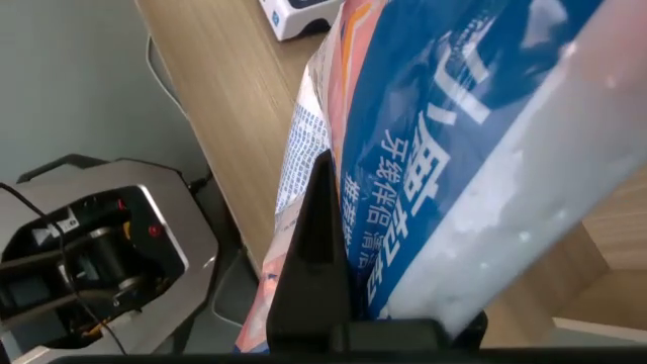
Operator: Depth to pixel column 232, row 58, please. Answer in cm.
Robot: 44.9 cm
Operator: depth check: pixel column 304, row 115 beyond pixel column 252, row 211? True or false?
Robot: false
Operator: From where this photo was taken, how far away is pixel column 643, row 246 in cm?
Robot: 42.4 cm
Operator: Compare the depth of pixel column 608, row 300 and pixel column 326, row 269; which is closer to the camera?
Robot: pixel column 326, row 269
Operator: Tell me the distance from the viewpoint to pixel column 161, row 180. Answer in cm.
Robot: 91.8 cm
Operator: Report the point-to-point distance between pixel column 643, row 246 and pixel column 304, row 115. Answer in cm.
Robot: 52.5 cm
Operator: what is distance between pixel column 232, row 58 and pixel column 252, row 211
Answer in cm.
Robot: 21.4 cm
